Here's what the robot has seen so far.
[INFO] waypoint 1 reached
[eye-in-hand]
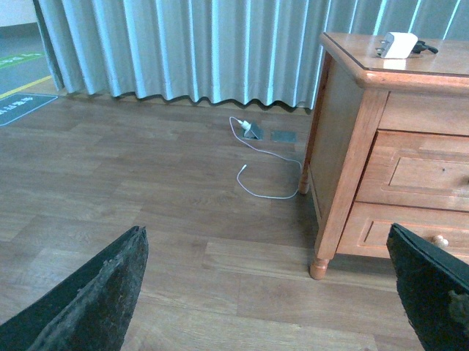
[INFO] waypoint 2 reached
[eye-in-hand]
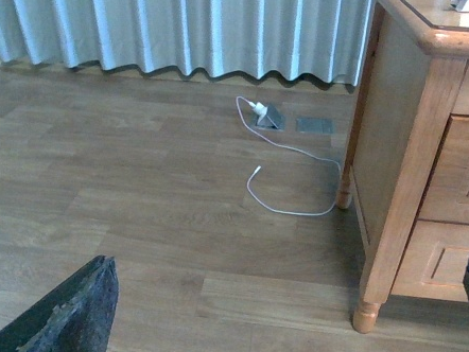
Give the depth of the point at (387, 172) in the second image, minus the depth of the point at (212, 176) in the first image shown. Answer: -1.7 feet
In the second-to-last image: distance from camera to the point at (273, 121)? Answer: 5.1 feet
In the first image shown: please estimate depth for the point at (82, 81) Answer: 5.8 feet
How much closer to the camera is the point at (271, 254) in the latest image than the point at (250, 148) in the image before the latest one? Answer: 1.3 feet
